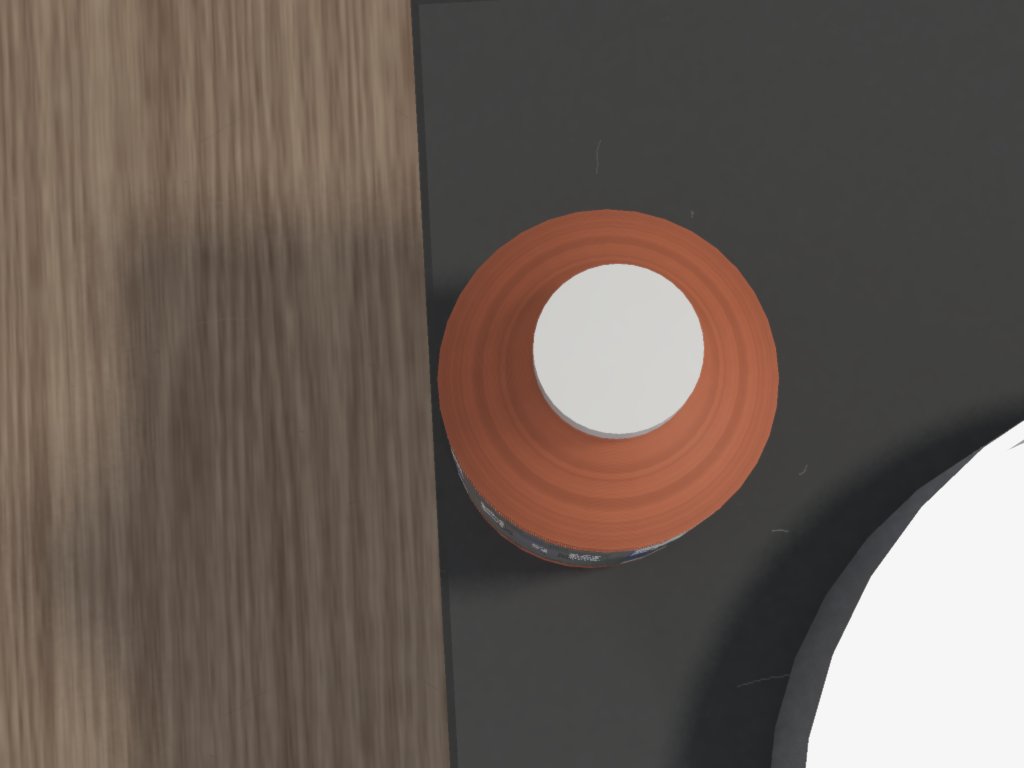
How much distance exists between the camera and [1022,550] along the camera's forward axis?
729 mm

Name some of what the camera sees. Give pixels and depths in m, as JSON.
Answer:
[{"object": "bottle", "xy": [605, 386], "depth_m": 0.540}]

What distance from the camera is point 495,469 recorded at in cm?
58.9

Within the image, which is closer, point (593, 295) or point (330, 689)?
point (593, 295)

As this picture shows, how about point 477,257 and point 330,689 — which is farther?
point 330,689

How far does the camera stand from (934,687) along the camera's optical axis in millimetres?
726

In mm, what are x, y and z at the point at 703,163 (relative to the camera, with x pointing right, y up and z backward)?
(46, 53, -742)

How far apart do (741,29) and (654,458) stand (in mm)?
203

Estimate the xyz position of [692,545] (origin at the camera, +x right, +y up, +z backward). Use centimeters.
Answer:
(4.3, -3.9, -73.4)

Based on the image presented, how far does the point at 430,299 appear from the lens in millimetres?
740

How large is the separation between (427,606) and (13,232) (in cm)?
27.4

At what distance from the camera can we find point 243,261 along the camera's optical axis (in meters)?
1.509

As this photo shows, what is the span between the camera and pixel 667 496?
0.584 meters

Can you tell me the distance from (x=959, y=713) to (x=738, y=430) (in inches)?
6.60

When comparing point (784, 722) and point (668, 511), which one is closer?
point (668, 511)

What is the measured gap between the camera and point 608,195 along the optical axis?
2.433ft

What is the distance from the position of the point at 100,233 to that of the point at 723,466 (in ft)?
3.141

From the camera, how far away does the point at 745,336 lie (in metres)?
0.588
